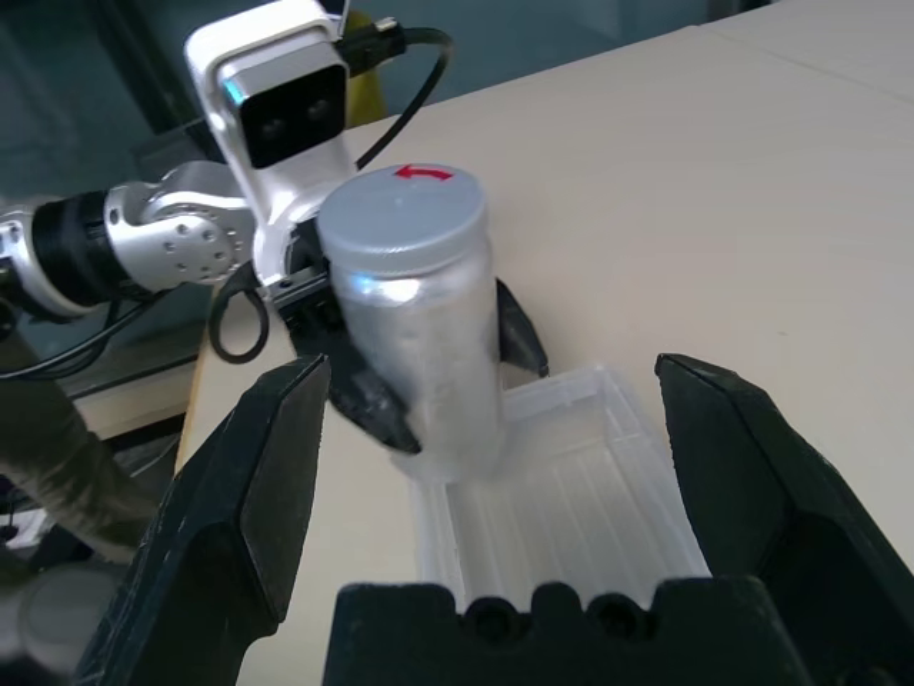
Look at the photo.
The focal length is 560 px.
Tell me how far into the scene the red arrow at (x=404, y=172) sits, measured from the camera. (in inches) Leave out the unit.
6.8
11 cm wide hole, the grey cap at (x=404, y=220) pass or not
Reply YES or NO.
YES.
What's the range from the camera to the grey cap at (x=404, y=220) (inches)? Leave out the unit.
6.1
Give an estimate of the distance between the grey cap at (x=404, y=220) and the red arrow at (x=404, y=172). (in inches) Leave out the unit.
1.0
